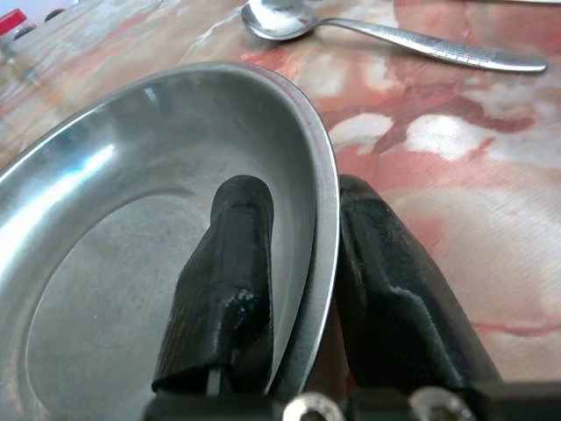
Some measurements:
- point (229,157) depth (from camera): 15.9cm.
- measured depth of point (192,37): 29.6cm.
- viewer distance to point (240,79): 13.9cm.
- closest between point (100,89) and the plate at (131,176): The plate at (131,176).
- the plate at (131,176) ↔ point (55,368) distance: 9.1cm.
